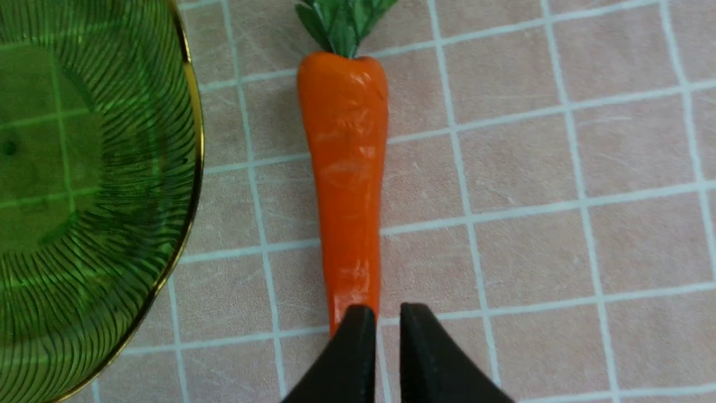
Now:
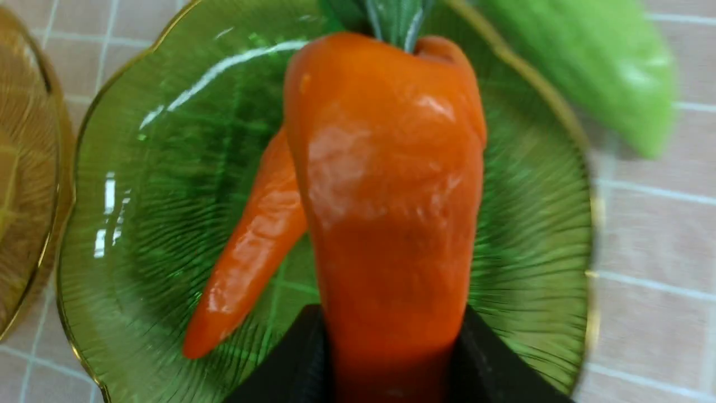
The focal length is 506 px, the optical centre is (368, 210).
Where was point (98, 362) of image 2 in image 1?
out of view
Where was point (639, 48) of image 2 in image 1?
out of view
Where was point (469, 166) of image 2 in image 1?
moved
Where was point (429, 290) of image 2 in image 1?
moved
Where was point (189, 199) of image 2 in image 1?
out of view
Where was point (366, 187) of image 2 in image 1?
moved
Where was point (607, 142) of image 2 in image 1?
out of view
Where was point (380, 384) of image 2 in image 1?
moved
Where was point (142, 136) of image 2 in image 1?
out of view
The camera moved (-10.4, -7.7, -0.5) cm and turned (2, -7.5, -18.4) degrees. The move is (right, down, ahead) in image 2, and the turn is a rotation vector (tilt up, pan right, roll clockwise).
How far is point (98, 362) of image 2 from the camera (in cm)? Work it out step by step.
Same point in image 1: out of view, so can't triangulate
Depth ≈ 21.6 cm
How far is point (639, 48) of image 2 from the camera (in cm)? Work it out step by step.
Same point in image 1: out of view, so can't triangulate
Depth ≈ 17.2 cm
